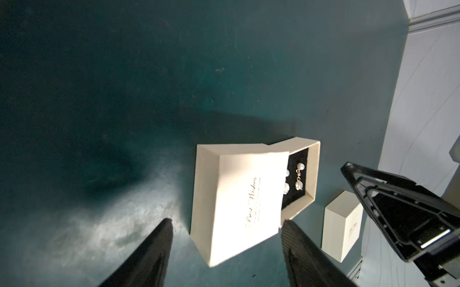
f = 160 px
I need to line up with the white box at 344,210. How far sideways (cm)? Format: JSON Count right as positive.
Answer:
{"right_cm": 21.2}
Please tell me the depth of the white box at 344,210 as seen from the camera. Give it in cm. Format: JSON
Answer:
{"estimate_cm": 29.3}
